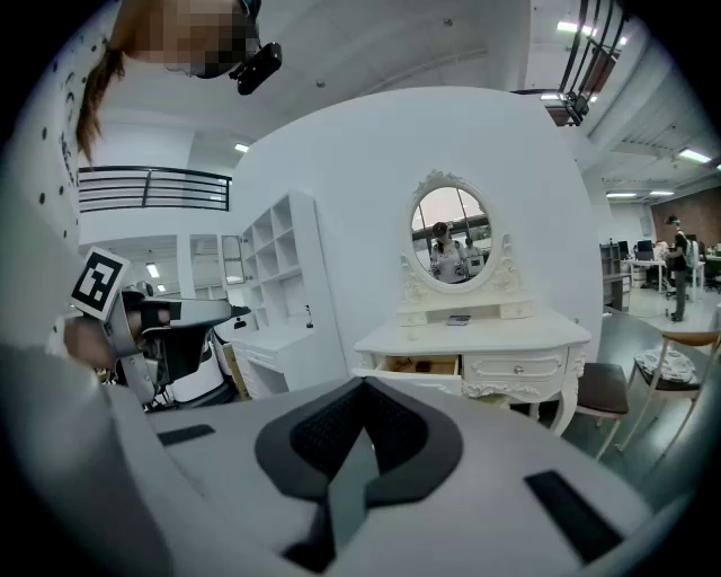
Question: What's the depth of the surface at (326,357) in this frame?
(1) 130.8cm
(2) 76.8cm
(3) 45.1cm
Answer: 1

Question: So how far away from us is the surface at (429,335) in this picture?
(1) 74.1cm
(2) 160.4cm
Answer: 1

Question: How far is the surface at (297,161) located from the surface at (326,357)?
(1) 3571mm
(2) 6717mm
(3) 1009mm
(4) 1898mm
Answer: 4

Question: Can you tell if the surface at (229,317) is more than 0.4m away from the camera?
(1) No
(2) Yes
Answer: 1

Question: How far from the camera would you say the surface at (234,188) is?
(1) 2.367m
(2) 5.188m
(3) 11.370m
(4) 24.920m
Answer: 1

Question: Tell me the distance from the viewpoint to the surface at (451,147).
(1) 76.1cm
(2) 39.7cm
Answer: 1

